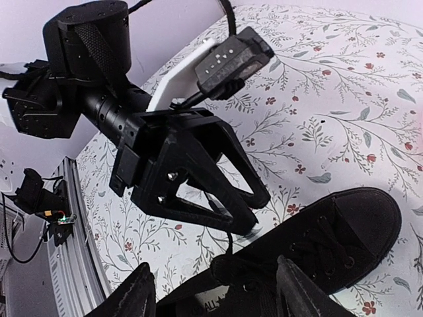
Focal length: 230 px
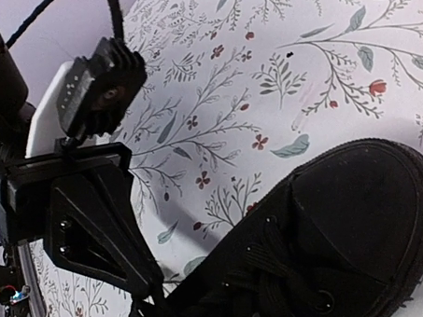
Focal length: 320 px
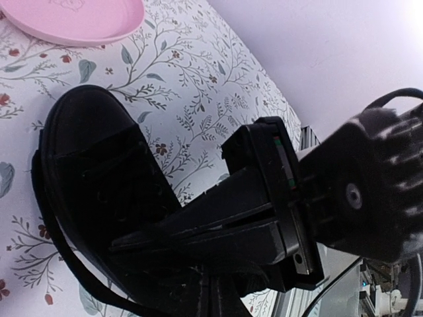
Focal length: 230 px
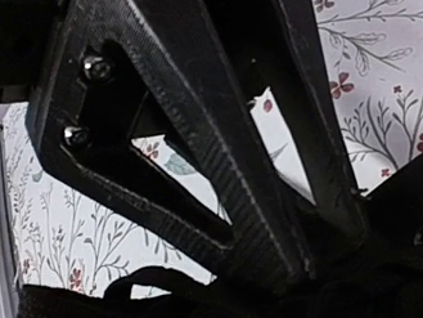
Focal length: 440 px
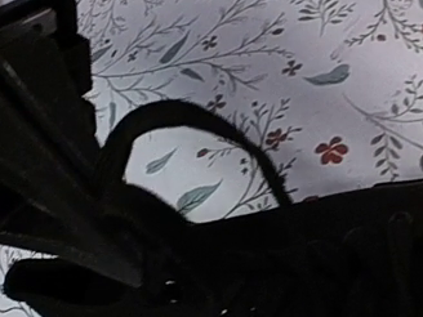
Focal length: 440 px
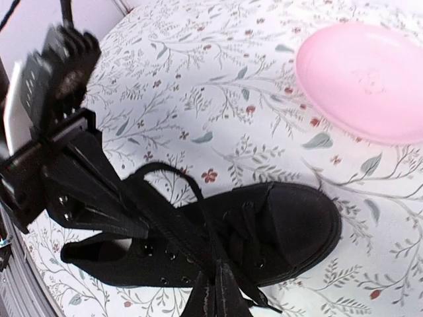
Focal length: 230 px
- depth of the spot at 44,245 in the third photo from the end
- 13.4 inches
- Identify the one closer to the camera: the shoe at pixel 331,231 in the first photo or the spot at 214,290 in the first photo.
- The shoe at pixel 331,231 in the first photo
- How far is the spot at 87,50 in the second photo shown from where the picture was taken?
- 25.3 inches
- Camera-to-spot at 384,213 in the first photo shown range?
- 5.8 inches
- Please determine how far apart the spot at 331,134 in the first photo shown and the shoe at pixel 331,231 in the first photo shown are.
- 5.5 inches
